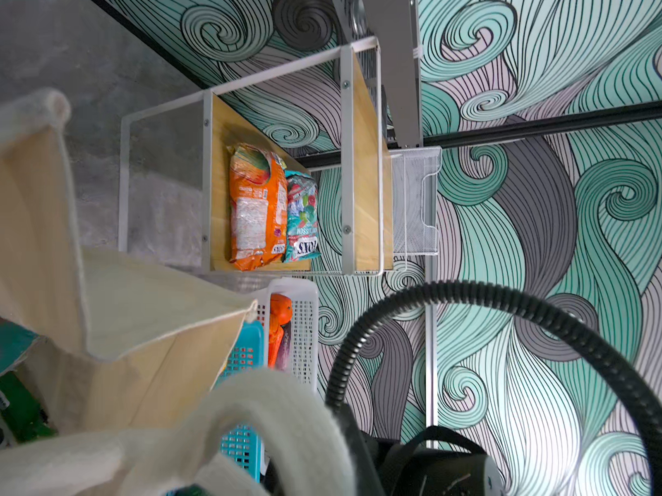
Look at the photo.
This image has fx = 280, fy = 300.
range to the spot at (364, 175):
10.9 in
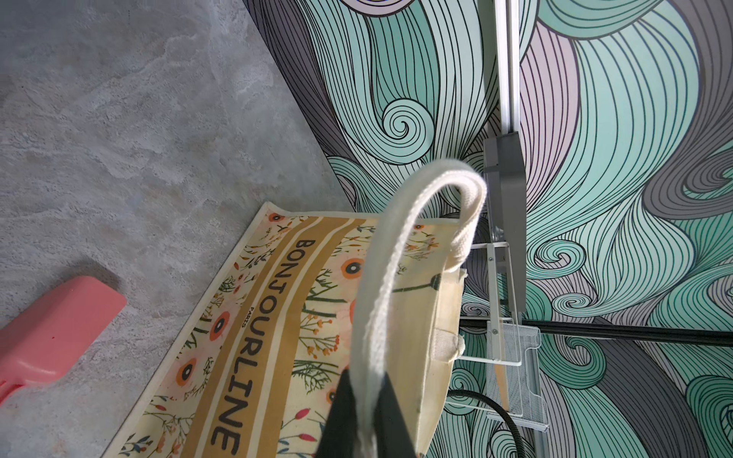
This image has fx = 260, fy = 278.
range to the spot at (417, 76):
18.8 in
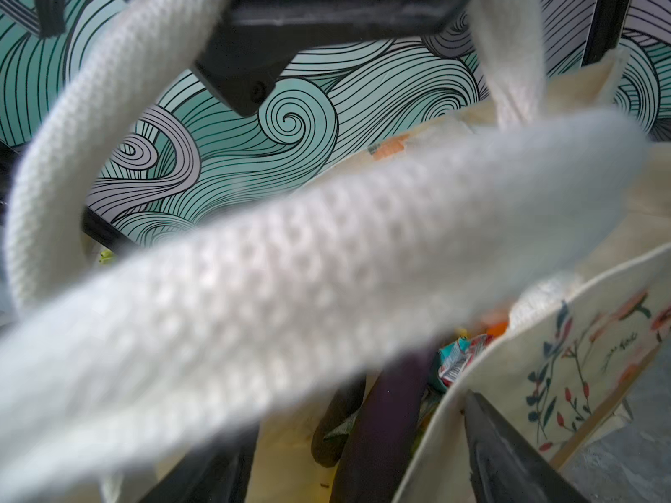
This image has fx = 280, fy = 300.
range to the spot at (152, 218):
26.9 in
